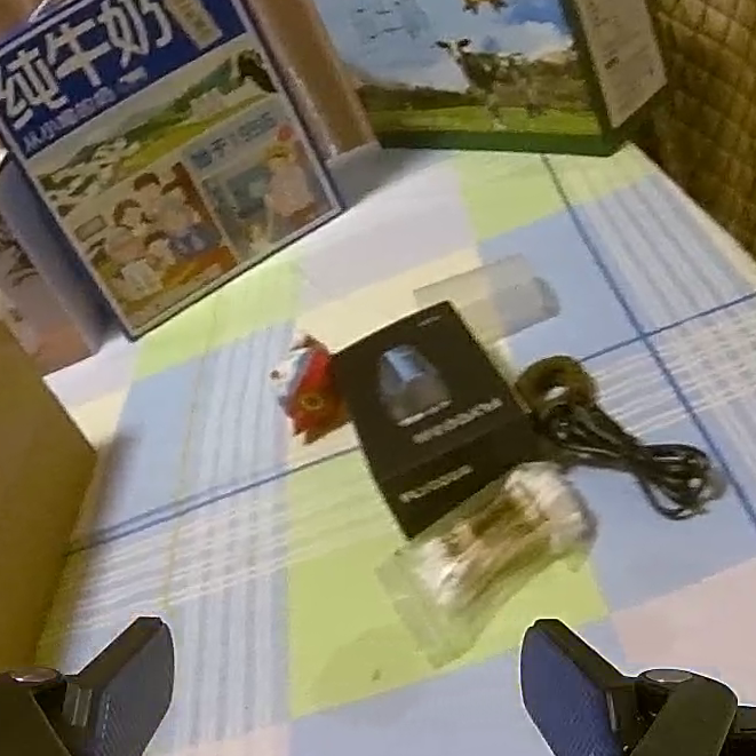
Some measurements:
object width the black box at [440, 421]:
8 centimeters
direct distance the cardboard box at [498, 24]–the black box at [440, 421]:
38 centimeters
